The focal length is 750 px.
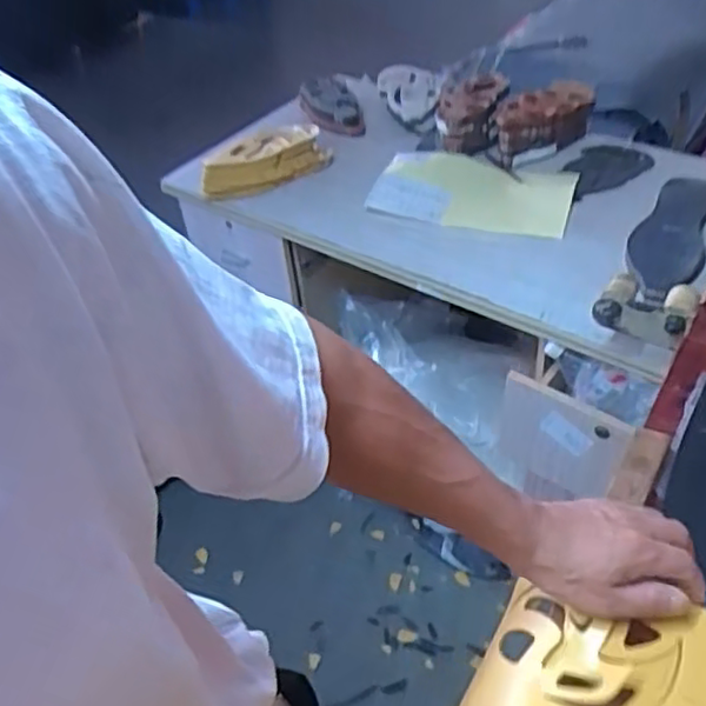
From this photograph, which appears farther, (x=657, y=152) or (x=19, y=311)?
(x=657, y=152)

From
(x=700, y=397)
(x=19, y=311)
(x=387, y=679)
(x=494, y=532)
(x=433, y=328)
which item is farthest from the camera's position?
(x=433, y=328)

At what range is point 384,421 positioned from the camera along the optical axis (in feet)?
1.603

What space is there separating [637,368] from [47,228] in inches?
38.04

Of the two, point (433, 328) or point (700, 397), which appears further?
point (433, 328)

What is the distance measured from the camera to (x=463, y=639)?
1547 millimetres

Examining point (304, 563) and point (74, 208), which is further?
point (304, 563)

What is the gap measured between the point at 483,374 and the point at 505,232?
1.170 feet

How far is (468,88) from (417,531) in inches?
38.90

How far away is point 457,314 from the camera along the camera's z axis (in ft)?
5.522

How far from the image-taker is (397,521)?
5.773 feet

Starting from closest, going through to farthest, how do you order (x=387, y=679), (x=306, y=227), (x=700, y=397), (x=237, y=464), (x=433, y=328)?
(x=237, y=464) → (x=700, y=397) → (x=306, y=227) → (x=387, y=679) → (x=433, y=328)

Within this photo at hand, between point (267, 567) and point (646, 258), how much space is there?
1.078 meters

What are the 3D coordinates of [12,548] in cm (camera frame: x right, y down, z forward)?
(-10.8, 6.2, 23.8)

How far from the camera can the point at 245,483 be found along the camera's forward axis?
1.358 feet

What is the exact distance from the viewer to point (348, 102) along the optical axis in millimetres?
1697

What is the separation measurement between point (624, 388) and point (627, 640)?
0.600 m

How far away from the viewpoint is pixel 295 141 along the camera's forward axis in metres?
1.510

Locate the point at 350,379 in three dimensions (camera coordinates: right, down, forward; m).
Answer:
(-0.002, 0.016, 0.465)

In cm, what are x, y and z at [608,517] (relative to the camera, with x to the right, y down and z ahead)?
(19.5, 12.5, 57.2)

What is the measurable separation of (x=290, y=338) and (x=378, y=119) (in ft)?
4.474

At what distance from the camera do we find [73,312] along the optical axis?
262 millimetres

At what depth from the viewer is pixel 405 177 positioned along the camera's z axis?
1445 millimetres
